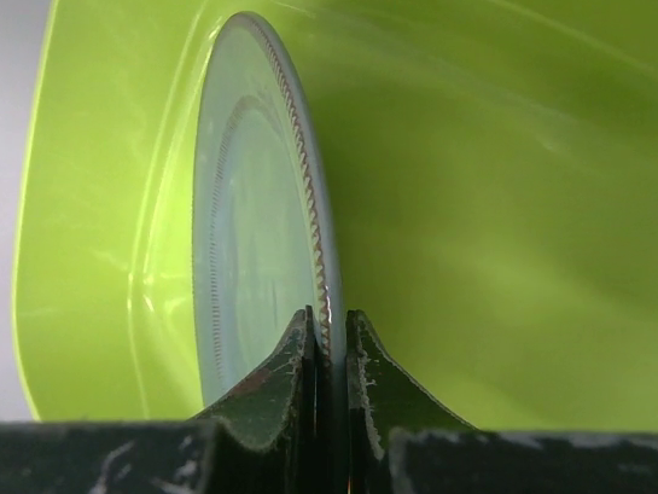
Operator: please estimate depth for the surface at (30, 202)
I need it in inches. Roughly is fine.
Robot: 12
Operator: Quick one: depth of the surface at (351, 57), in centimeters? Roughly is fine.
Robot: 22
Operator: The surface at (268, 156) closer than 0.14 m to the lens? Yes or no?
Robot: no
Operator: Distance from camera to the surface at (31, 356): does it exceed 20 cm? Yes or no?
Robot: yes
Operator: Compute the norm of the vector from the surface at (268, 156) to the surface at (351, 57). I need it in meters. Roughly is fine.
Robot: 0.06
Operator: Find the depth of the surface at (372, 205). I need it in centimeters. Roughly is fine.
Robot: 22
